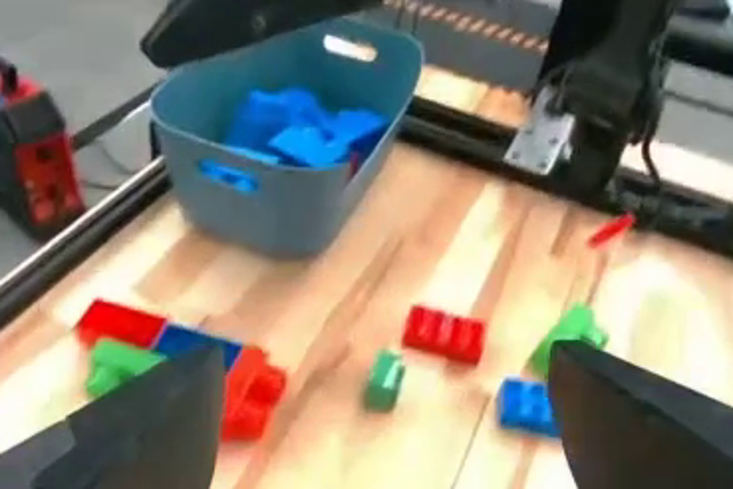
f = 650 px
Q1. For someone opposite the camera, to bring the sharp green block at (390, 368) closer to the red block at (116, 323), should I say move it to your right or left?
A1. right

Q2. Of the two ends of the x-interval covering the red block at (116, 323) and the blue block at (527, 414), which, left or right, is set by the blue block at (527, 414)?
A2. right

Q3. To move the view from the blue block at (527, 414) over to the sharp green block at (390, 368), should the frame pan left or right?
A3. left

